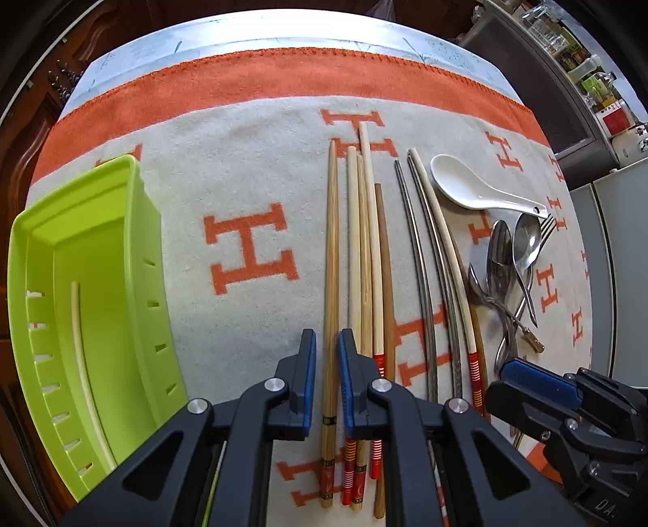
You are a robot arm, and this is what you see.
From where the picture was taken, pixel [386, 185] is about 14.9 centimeters away.
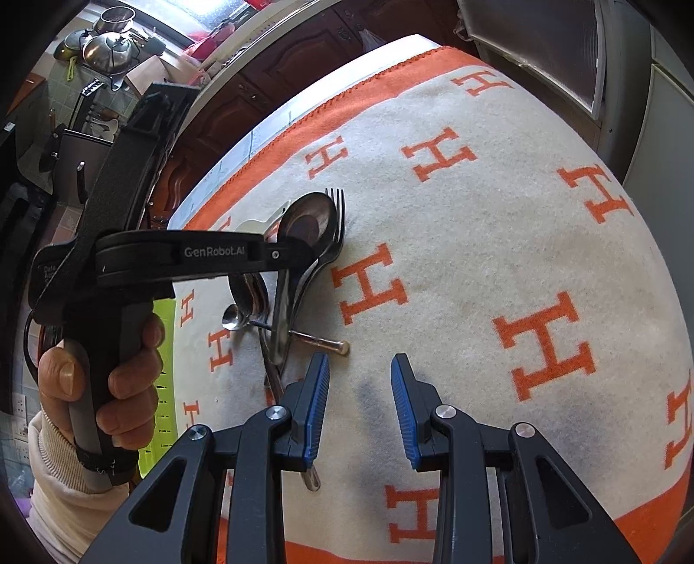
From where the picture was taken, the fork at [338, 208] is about 19.6 centimeters away.
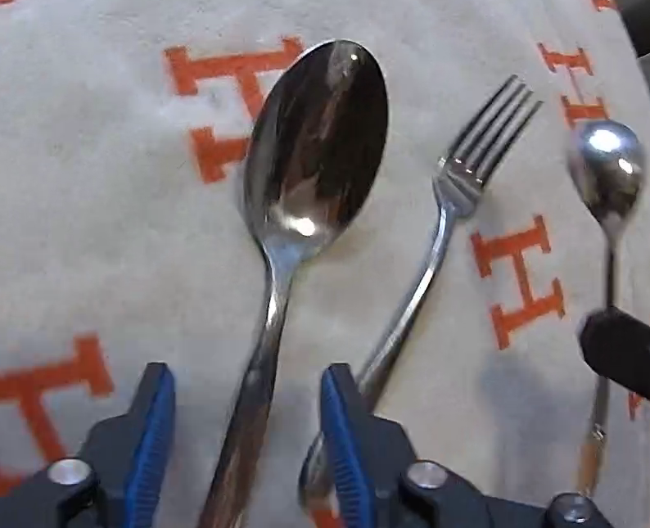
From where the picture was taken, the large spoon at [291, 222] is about 14.0 centimeters away.
